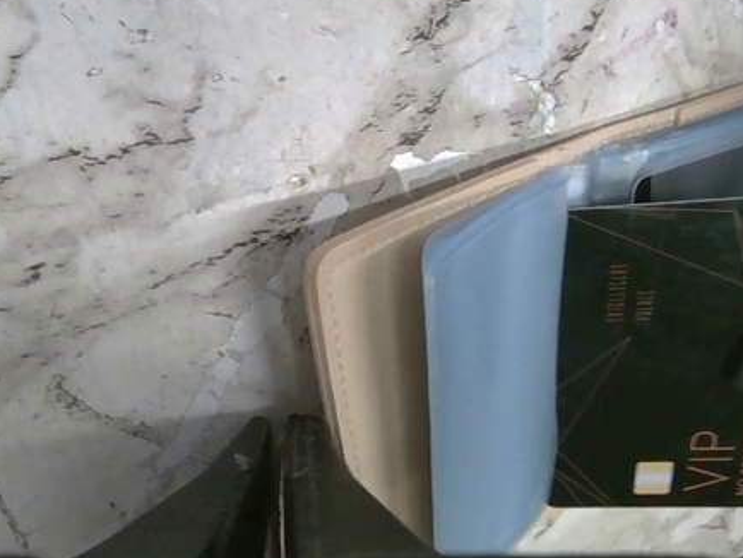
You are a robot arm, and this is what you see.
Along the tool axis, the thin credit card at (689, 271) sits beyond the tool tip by 33 mm.
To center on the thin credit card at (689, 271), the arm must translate right.
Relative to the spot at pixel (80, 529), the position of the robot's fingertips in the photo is higher.
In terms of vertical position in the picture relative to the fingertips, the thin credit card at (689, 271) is further up.
